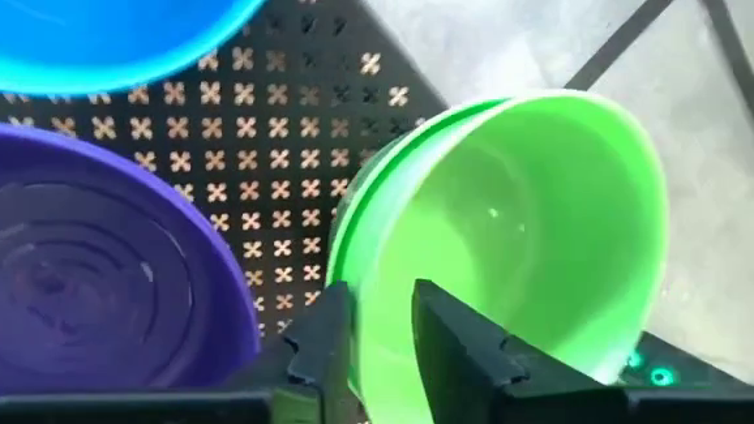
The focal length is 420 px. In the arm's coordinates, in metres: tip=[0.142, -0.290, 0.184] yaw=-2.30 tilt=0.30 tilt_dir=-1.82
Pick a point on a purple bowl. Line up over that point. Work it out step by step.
Purple bowl: at (63, 277)
Where the gripper would land: (328, 236)
Gap right in the image ≈ -0.095 m
Gap up in the image ≈ -0.007 m
Image right, in the arm's axes = (cos(yaw), sin(yaw)) = (cos(-2.30), sin(-2.30)) = (-0.666, -0.746)
Image up, in the arm's axes = (-sin(yaw), cos(yaw)) = (0.746, -0.666)
Move = gap right × image right + gap up × image up = -0.095 × (-0.666, -0.746) + (-0.007) × (0.746, -0.666) = (0.058, 0.076) m
New position = tip + move = (0.142, -0.290) + (0.058, 0.076) = (0.200, -0.214) m
Length of the move = √(0.058² + 0.076²) = 0.096 m
Lined up before moving (within 0.02 m)? 0.096 ≥ 0.02, so no
